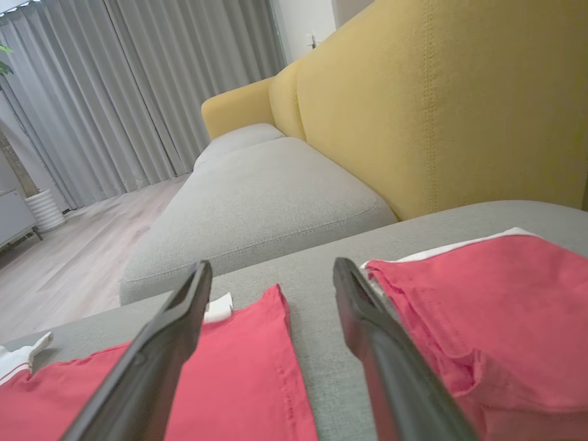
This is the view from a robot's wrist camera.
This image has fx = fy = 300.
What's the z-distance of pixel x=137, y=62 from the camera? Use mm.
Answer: 3084
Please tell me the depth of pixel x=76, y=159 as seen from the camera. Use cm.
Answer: 326.9
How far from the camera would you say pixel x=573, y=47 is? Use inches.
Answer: 17.5
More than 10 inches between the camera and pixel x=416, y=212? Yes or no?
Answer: yes
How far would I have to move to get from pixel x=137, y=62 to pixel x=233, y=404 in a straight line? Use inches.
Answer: 147.3
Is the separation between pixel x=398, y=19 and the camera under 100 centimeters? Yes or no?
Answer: yes
